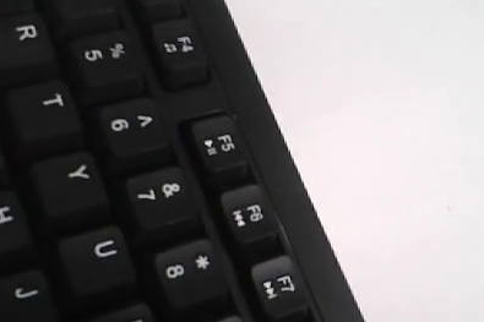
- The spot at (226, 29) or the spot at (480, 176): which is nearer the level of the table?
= spot at (480, 176)
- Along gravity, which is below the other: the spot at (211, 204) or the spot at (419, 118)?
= spot at (419, 118)
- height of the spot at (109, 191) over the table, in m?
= 0.022
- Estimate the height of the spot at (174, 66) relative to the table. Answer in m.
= 0.025
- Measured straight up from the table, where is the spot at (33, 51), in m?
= 0.024
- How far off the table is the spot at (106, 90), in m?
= 0.023
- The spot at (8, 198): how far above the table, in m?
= 0.024
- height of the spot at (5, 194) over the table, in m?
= 0.024
